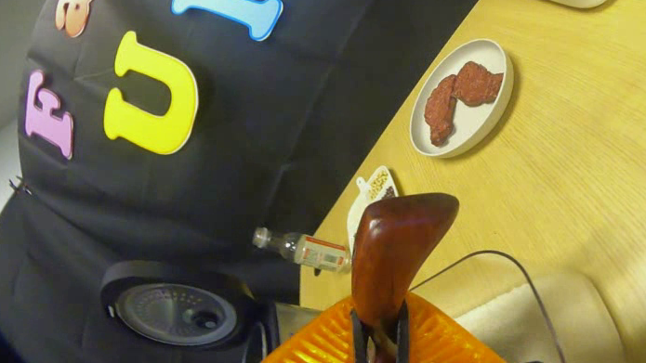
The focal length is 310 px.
1. How far is the rice cooker seen at (175, 310) from where the picture was taken? Report lengths in inches.
Approx. 14.4 inches.
2. Relative to the camera, is the wooden spoon seen at (393, 254) nearer than the small divided dish seen at (372, 189)? True or false?
True.
3. How far back from the table seen at (622, 199) is the spot at (385, 69) along the optical axis? Report lengths in inches.
Approx. 20.7 inches.
4. Depth estimate for the spot at (509, 0), please. Report lengths in inches.
Approx. 14.3 inches.
5. How far apart are the small divided dish seen at (372, 189) and the rice cooker seen at (175, 310) in real space, point to point? Report lengths in inches.
Approx. 17.4 inches.
6. How much farther off is the spot at (451, 167) than the spot at (507, 238)? Report lengths in inches.
Approx. 5.5 inches.
7. Compute the depth of the spot at (623, 166) in camera coordinates. Report lengths in inches.
Approx. 5.8 inches.
8. How far from the camera would you say the spot at (175, 99) is? Report lengths in inches.
Approx. 28.2 inches.
